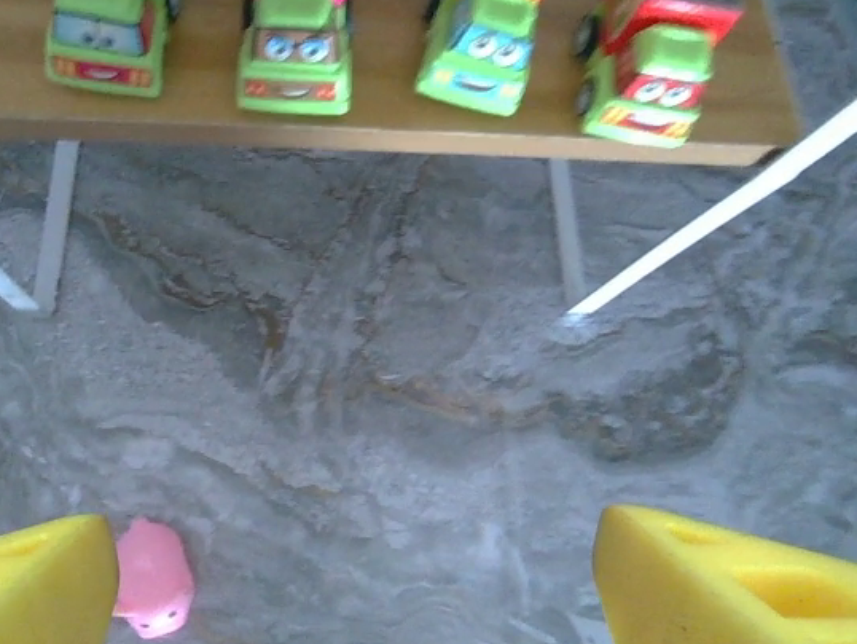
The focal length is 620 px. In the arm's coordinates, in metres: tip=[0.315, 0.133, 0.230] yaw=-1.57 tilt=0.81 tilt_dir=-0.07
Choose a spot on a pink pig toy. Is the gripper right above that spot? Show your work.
Pink pig toy: at (158, 584)
Where the gripper would land: (324, 543)
Gap right in the picture ≈ -0.070 m
Gap up in the picture ≈ -0.015 m
Picture right, in the arm's axes = (cos(yaw), sin(yaw)) = (cos(-1.57), sin(-1.57)) = (0.001, -1.000)
Picture up, in the arm's axes = (-sin(yaw), cos(yaw)) = (1.000, 0.001)
Move = gap right · picture right + gap up · picture up = -0.070 · (0.001, -1.000) + (-0.015) · (1.000, 0.001) = (-0.015, 0.070) m
Goal = tip + move = (0.315, 0.133) + (-0.015, 0.070) = (0.300, 0.203) m
Distance to move = √((-0.015)² + 0.070²) = 0.072 m
Lined up (within 0.02 m)? 0.072 ≥ 0.02, so no
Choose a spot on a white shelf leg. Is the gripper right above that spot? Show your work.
White shelf leg: at (564, 209)
Where the gripper would land: (324, 543)
Gap right in the picture ≈ 0.140 m
Gap up in the picture ≈ 0.179 m
Picture right, in the arm's axes = (cos(yaw), sin(yaw)) = (cos(-1.57), sin(-1.57)) = (0.001, -1.000)
Picture up, in the arm's axes = (-sin(yaw), cos(yaw)) = (1.000, 0.001)
Move = gap right · picture right + gap up · picture up = 0.140 · (0.001, -1.000) + 0.179 · (1.000, 0.001) = (0.179, -0.140) m
Goal = tip + move = (0.315, 0.133) + (0.179, -0.140) = (0.494, -0.007) m
Distance to move = √(0.179² + (-0.140)²) = 0.227 m
Lined up (within 0.02 m)? 0.227 ≥ 0.02, so no
